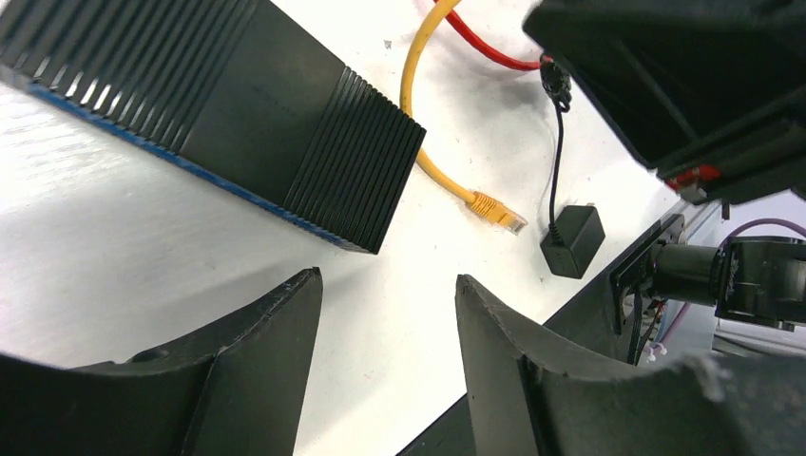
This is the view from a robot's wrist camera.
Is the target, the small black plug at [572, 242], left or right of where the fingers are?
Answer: Right, as far as I can tell.
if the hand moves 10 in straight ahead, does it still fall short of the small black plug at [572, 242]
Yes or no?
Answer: no
